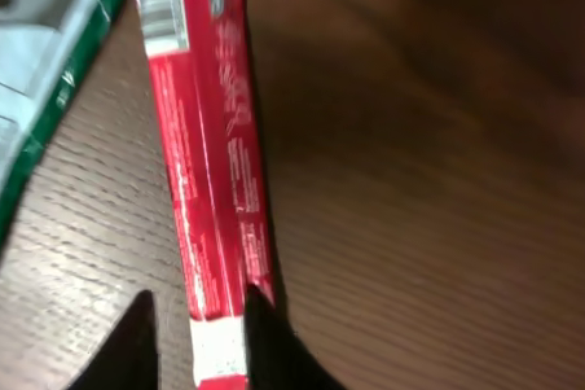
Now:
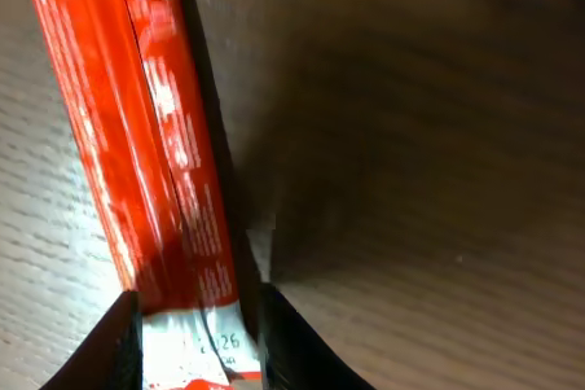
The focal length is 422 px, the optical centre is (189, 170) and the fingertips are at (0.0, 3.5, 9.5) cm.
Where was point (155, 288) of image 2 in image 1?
[217, 300]
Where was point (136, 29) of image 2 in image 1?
[226, 117]
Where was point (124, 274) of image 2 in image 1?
[195, 289]
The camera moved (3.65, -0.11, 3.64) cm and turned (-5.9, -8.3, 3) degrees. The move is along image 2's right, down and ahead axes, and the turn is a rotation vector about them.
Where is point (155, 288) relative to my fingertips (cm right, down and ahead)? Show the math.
In image 1: (217, 300)
Lens distortion: small
Corrected for the turn = (217, 300) rotated by (5.9, 8.3, -3) degrees = (284, 253)
Disparity in x = 284 − 155 = 129 px
Pixels from centre = 284 − 189 = 95 px
Depth = (focal length × move right − pixels from centre × move ahead) ÷ disparity = (422 × 3.65 − 95 × 3.64) ÷ 129 = (1540.3 − 345.8) ÷ 129 = 1194.5 ÷ 129 = 9.3 cm
Right of the camera = (x − centre x) × depth ÷ focal length = (155 − 189) × 9.3 ÷ 422 = -0.7 cm
Down from the camera = (y − centre y) × depth ÷ focal length = (288 − 170) × 9.3 ÷ 422 = 2.6 cm
From the fingertips = (right, down, depth) − fingertips = (-0.7, 2.6, 9.3) − (0.0, 3.5, 9.5) = (-0.7, -0.9, -0.2) cm
Would closing now pinch that exact spot? yes
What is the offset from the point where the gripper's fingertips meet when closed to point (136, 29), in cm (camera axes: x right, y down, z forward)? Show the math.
In image 1: (226, 117)
Lens distortion: small
Corrected for the turn = (226, 117) rotated by (5.9, 8.3, -3) degrees = (286, 67)
Disparity in x = 286 − 136 = 150 px
Pixels from centre = 286 − 189 = 97 px
Depth = (focal length × move right − pixels from centre × move ahead) ÷ disparity = (422 × 3.65 − 97 × 3.64) ÷ 150 = (1540.3 − 353.08) ÷ 150 = 1187.22 ÷ 150 = 7.9 cm
Right of the camera = (x − centre x) × depth ÷ focal length = (136 − 189) × 7.9 ÷ 422 = -1.0 cm
Down from the camera = (y − centre y) × depth ÷ focal length = (29 − 170) × 7.9 ÷ 422 = -2.6 cm
From the fingertips = (right, down, depth) − fingertips = (-1.0, -2.6, 7.9) − (0.0, 3.5, 9.5) = (-1.0, -6.1, -1.6) cm
Would closing now pinch that exact spot? no
